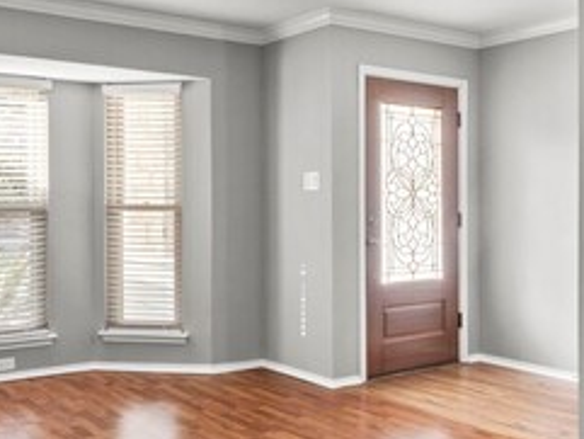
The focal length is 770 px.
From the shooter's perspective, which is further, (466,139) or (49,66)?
(466,139)

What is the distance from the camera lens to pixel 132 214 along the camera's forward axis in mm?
5977

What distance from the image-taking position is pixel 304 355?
5714mm

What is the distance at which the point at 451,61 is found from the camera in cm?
614

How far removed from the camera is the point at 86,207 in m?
5.95

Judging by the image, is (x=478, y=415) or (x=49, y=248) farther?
(x=49, y=248)

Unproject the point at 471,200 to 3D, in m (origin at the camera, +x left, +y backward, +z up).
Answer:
(-1.47, -6.30, 0.16)

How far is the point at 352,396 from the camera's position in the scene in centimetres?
519

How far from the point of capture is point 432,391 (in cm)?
533

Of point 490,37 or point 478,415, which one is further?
point 490,37

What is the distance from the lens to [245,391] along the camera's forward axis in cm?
527

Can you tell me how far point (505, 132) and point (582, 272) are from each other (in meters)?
2.61

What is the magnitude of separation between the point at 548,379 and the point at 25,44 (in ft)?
14.4

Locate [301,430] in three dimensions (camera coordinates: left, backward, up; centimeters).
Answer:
(-6, -439, -119)

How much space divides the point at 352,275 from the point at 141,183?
1784 millimetres

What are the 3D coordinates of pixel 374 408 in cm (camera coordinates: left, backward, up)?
(-52, -488, -119)

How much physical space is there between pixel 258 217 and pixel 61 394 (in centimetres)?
195

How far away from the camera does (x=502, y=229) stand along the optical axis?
6.23 meters

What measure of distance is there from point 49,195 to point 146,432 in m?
2.23

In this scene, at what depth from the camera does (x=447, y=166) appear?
20.2ft

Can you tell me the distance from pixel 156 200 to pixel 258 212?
31.4 inches
